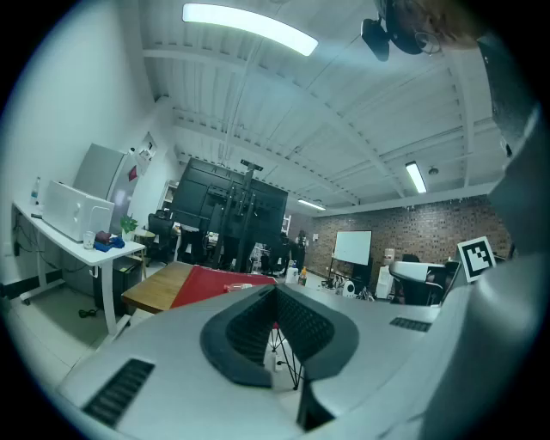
Looking at this photo, is the spot at (x=337, y=262) or the spot at (x=360, y=173) farther from where the picture was taken?
The spot at (x=337, y=262).
how far the spot at (x=186, y=195) from the spot at (x=337, y=262)
Around 4.47 m.
Seen from the camera, which is farther off, the spot at (x=231, y=102) or the spot at (x=364, y=202)?
The spot at (x=364, y=202).
hey which is further back, the spot at (x=330, y=273) or the spot at (x=275, y=252)
The spot at (x=330, y=273).
how far away is the spot at (x=186, y=195) from the camera in this shot
Around 1.18 m.
